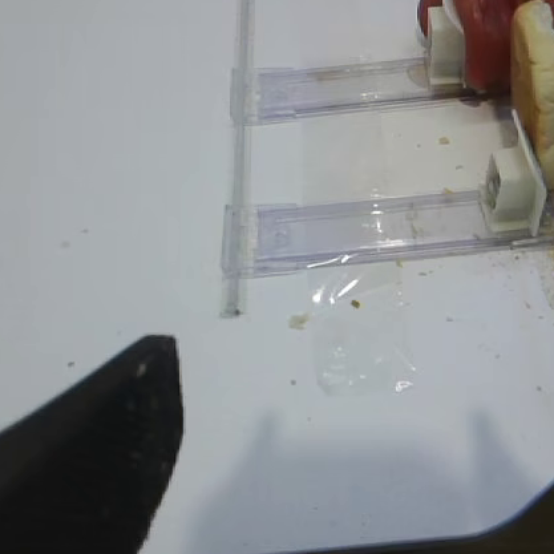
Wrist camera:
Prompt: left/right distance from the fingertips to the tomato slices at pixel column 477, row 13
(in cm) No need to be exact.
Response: Just about 5 cm right.

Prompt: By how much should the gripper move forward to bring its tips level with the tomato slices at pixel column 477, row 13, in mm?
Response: Still 246 mm.

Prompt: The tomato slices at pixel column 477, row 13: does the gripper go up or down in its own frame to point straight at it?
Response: It's up.

